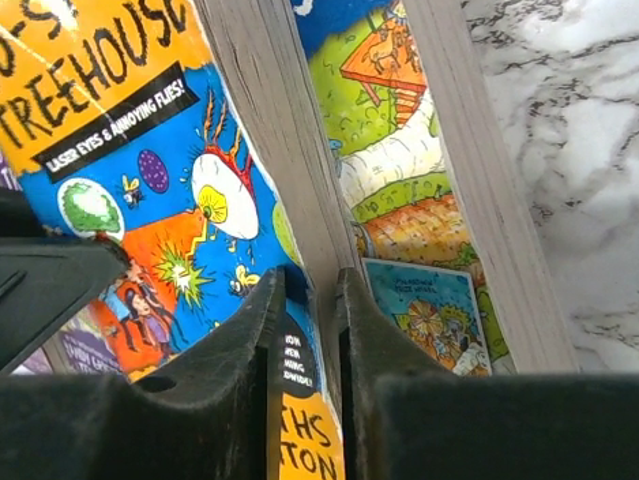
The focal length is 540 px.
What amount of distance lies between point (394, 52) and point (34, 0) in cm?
11.1

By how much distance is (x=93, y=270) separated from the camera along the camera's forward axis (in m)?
0.195

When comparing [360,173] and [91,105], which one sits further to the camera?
[91,105]

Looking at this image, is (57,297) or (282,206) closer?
(282,206)

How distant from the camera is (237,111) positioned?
126mm

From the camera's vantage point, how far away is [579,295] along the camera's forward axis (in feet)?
0.468

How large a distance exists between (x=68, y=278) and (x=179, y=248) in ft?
0.171

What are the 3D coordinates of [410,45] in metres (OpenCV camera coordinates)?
(0.020, -0.042, 0.114)

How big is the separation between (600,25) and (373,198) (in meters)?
0.066

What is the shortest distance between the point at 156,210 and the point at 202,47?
6.2cm

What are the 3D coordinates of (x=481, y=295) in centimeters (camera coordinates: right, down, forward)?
(3.8, 1.3, 12.6)

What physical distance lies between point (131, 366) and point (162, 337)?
0.033 meters

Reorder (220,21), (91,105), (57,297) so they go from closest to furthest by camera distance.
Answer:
(220,21) → (91,105) → (57,297)

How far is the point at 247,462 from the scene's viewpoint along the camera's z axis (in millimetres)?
70

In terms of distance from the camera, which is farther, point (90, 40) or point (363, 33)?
point (90, 40)

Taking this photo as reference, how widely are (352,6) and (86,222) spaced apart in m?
0.127

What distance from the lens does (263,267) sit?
15.2cm

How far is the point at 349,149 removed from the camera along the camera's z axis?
13.7cm

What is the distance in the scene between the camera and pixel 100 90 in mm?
158

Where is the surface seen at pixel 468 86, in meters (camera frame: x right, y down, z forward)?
(0.036, -0.038, 0.128)

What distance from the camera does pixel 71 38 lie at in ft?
0.505

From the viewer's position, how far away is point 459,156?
121 mm

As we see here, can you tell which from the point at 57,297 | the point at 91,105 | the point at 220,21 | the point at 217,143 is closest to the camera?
the point at 220,21
